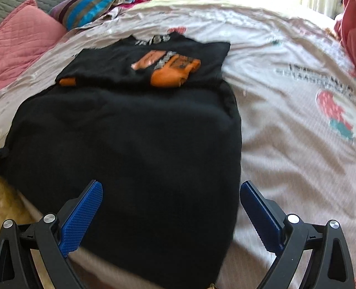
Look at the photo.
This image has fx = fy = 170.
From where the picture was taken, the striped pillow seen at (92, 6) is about 61.9 cm away.
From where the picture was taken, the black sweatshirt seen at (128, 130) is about 19.0 cm away.
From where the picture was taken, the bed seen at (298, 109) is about 20.5 cm away.
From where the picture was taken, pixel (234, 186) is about 13.9 cm away.
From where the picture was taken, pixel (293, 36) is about 36.3 cm away.
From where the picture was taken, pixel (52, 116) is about 23.1 cm away.
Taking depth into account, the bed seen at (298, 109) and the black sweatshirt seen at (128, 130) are 24.1 cm apart.
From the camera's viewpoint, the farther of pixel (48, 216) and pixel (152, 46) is pixel (152, 46).
